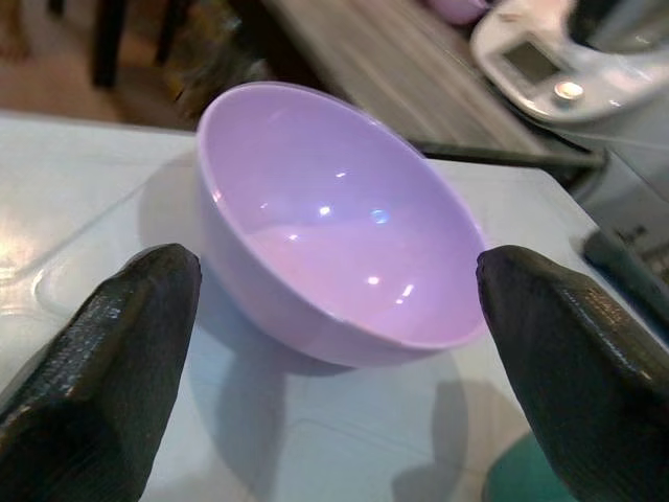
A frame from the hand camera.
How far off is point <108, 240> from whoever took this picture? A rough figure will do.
Approx. 17 cm.
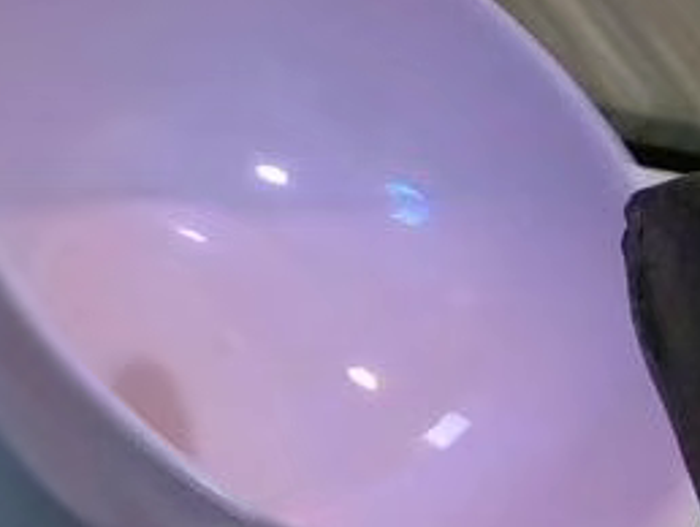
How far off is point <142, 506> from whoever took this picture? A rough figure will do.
Approx. 14 cm.
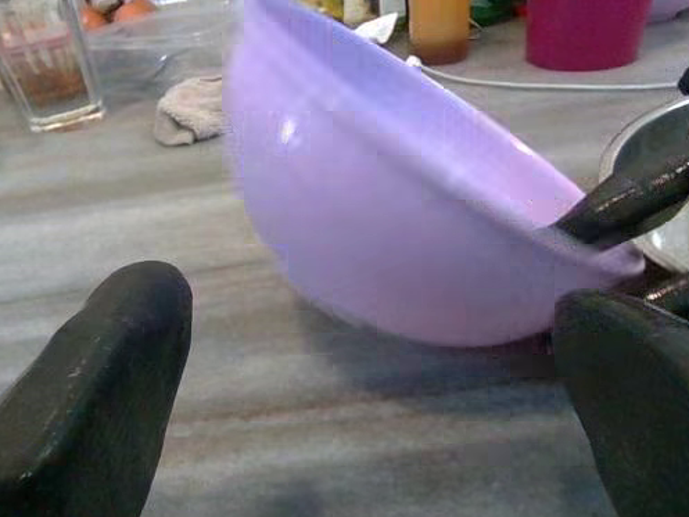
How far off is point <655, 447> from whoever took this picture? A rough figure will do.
Approx. 7 cm.
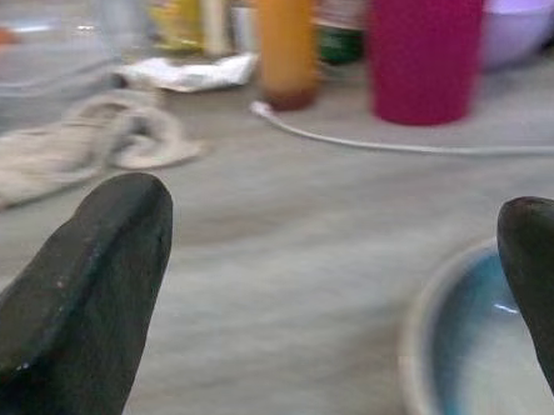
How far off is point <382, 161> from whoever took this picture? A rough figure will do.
Approx. 33 cm.
